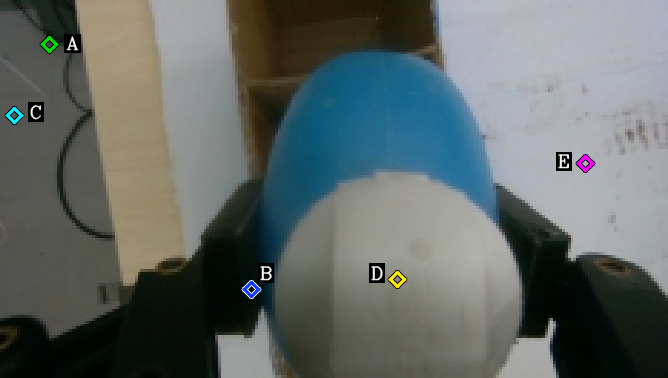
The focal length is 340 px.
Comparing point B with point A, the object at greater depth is point A.
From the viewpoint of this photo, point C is 42 in away.
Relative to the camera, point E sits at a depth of 13 in.
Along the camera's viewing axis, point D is 2 in out.
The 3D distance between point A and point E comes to 55 in.
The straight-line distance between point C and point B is 56 in.
